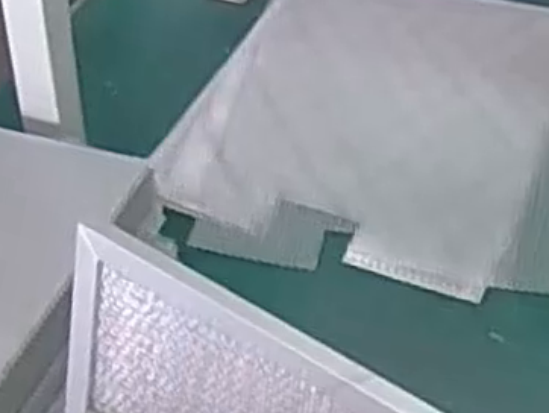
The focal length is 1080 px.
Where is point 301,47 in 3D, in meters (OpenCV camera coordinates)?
(0.021, -0.128, 0.873)

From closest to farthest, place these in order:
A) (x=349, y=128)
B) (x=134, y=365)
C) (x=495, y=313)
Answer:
(x=134, y=365), (x=495, y=313), (x=349, y=128)

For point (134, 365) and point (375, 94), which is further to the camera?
point (375, 94)

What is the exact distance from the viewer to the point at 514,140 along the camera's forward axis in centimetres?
79.7

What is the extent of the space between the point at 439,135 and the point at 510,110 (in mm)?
62

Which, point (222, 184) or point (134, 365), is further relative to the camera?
point (222, 184)

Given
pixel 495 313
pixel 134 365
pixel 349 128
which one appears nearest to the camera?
pixel 134 365

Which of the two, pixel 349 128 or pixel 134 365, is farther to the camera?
pixel 349 128

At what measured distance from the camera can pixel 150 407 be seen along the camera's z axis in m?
0.421

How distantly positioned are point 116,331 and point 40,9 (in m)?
0.286

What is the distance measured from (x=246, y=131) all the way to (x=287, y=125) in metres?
0.031

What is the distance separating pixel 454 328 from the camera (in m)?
0.686

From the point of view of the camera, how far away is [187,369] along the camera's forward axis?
39.9 cm

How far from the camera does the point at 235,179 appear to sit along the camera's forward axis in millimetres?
762

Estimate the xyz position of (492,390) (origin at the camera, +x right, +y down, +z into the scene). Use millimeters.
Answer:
(130, 110, 658)

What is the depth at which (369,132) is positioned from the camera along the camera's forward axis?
0.802m

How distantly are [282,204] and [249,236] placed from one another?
34mm

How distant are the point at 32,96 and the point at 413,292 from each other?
27.7cm

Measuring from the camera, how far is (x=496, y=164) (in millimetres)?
780

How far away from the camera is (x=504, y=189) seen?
76.3 cm

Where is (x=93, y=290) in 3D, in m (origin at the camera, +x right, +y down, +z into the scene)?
(-0.069, 0.032, 0.410)

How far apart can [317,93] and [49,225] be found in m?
0.227

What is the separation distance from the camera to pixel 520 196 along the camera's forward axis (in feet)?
2.491
